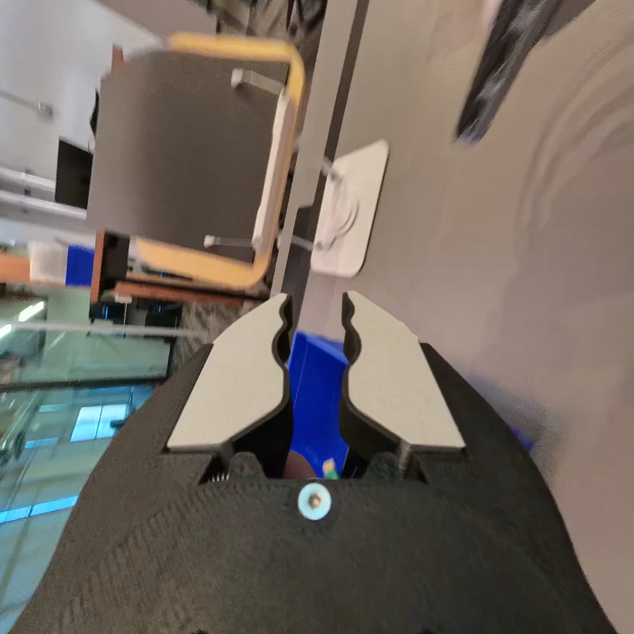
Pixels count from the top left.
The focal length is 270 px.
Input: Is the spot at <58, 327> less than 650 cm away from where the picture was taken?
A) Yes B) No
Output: A
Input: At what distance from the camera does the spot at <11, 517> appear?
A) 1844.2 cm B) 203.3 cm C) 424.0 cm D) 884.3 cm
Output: C
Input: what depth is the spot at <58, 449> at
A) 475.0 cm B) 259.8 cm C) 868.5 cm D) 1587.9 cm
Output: A
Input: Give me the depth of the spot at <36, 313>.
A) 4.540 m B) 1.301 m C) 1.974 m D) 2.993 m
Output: A
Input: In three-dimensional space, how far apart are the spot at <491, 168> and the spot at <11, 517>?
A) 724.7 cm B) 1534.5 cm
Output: A
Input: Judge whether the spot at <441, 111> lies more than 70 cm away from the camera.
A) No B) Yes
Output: A
